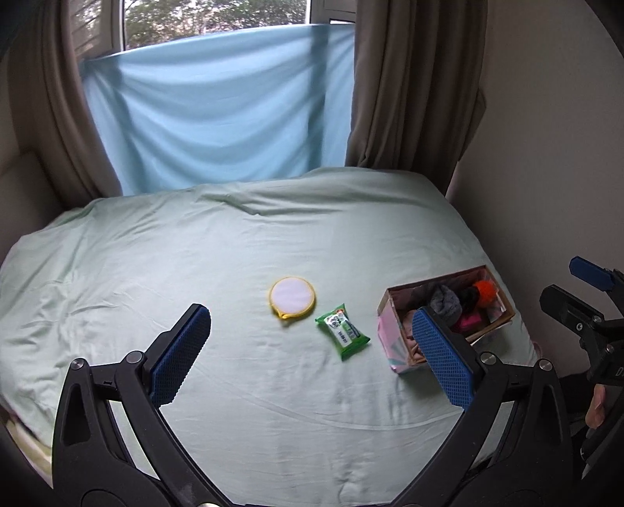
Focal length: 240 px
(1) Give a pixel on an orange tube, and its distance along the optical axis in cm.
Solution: Orange tube not found.
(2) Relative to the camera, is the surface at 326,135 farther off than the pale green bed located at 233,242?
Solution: Yes.
